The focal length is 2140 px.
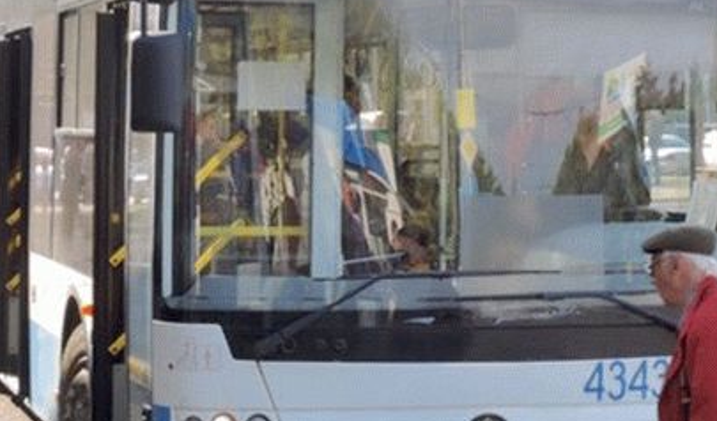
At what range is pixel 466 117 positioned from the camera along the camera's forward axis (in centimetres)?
849

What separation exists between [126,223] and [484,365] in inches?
68.5

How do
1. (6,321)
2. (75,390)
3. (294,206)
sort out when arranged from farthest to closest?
(6,321), (75,390), (294,206)

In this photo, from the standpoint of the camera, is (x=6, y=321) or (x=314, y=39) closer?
(x=314, y=39)

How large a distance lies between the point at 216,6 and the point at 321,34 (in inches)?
16.7

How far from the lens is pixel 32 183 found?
11.8m

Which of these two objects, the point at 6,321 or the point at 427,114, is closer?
the point at 427,114

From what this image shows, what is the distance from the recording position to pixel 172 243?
8389mm

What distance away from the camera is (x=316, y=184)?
27.5 ft

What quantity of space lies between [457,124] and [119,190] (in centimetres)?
175

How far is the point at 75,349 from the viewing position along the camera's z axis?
1028cm

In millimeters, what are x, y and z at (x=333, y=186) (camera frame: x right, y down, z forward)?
(-97, -93, 8369)

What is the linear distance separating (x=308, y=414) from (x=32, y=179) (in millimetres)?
3966

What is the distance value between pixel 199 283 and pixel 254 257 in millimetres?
238

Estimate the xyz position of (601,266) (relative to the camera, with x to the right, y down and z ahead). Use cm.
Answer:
(97, 22, 864)

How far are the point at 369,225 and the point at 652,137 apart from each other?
4.19 feet

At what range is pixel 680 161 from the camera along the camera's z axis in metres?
8.84

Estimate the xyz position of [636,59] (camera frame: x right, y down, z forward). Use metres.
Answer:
(1.13, -0.62, 8.76)

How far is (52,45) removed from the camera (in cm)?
1132

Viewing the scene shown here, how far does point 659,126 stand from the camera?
8.82 m

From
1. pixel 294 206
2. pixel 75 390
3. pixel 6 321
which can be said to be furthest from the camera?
pixel 6 321

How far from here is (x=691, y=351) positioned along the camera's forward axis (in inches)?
252

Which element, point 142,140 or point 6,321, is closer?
point 142,140
